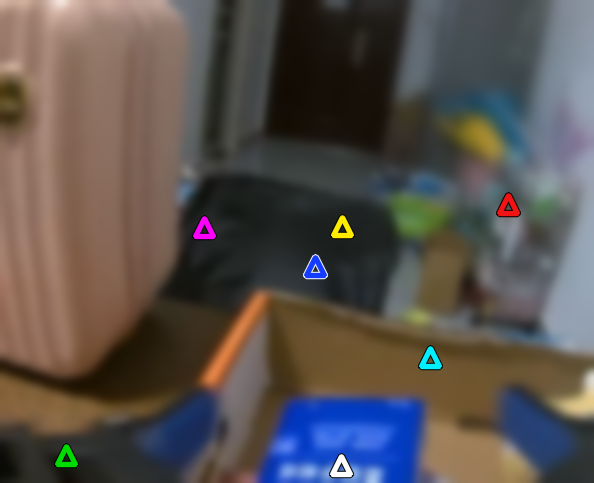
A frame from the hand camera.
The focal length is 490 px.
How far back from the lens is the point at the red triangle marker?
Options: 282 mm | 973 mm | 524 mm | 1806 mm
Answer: 1806 mm
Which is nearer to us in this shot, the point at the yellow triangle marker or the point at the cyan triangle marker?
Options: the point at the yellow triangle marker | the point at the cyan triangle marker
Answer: the point at the cyan triangle marker
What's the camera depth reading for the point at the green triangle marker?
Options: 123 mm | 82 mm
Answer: 82 mm
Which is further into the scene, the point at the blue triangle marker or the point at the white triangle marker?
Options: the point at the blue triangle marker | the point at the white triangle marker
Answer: the point at the blue triangle marker
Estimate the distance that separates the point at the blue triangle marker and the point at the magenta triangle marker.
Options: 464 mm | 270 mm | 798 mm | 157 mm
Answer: 270 mm
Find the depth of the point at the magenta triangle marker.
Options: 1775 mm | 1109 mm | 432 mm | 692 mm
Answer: 1109 mm
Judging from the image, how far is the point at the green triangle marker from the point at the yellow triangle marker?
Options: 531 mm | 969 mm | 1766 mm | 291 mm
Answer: 969 mm
